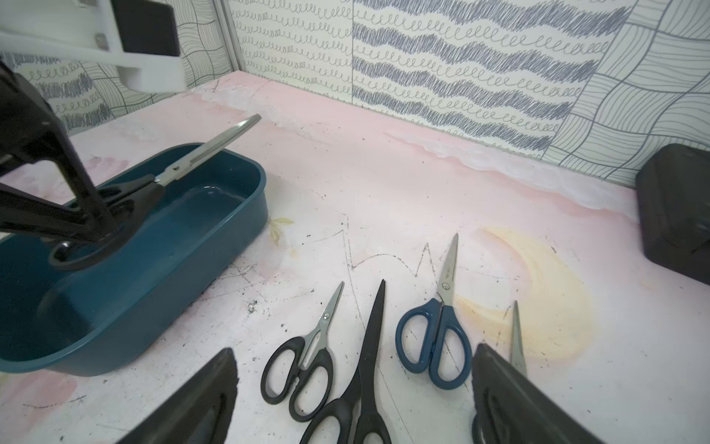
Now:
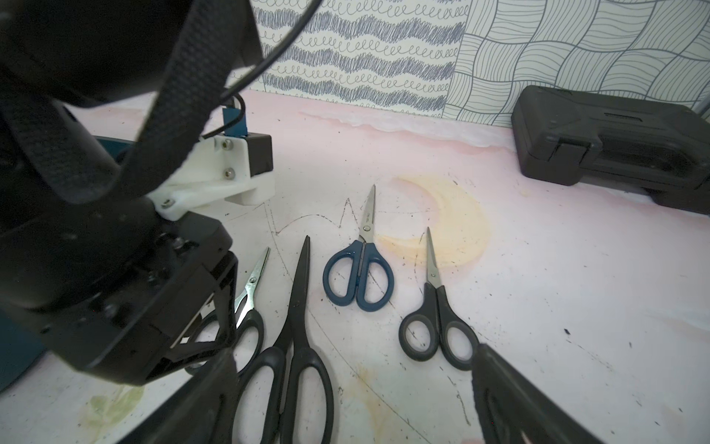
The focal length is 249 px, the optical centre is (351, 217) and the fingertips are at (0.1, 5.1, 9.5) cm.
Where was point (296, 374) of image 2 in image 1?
[362, 436]
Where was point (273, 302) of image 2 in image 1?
[344, 345]
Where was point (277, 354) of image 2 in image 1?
[345, 408]
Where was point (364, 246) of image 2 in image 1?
[442, 308]
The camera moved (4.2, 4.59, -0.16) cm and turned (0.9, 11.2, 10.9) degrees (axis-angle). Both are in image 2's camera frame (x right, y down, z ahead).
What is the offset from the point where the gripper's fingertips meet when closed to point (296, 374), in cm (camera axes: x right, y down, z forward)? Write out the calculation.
In image 1: (362, 436)
Lens distortion: small
Without the rotation = (362, 436) rotated by (-0.9, -11.2, -10.9) degrees = (355, 440)
Disparity in y = 440 - 374 = 66 px
Pixels from centre = 440 - 217 = 223 px
Depth = (focal length · move down - pixels from centre · move ahead) / disparity = (249 · 4.59 - 223 · (-0.16)) / 66 = (1142.91 - (-35.68)) / 66 = 1178.59 / 66 = 17.9 cm
Right of the camera ≈ -3.9 cm
Down from the camera ≈ 10.5 cm
Offset = (right, down, depth) - fingertips = (-3.9, 10.5, 17.9) - (0.1, 5.1, 9.5) = (-4.0, 5.4, 8.4) cm
If I closed now, would that point be between the fingertips? no
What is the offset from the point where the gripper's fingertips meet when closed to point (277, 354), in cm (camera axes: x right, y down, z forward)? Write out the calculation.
In image 1: (345, 408)
Lens distortion: small
Without the rotation = (345, 408) rotated by (-0.9, -11.2, -10.9) degrees = (333, 418)
Disparity in y = 418 - 354 = 64 px
Pixels from centre = 418 - 217 = 201 px
Depth = (focal length · move down - pixels from centre · move ahead) / disparity = (249 · 4.59 - 201 · (-0.16)) / 64 = (1142.91 - (-32.16)) / 64 = 1175.07 / 64 = 18.4 cm
Right of the camera ≈ -5.4 cm
Down from the camera ≈ 9.5 cm
Offset = (right, down, depth) - fingertips = (-5.4, 9.5, 18.4) - (0.1, 5.1, 9.5) = (-5.5, 4.4, 8.9) cm
If I closed now, would that point be between the fingertips? no
